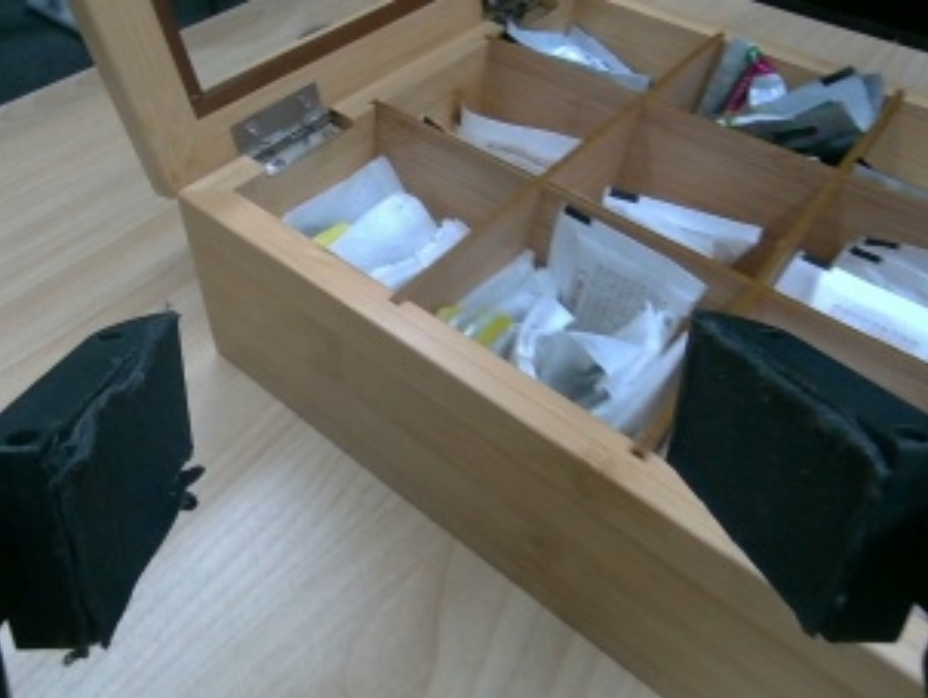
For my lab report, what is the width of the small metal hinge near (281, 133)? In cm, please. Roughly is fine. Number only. 2
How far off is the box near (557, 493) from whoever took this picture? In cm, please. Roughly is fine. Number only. 16
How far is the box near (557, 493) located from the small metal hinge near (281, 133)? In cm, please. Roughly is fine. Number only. 15
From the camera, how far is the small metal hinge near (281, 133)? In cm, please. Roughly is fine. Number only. 22
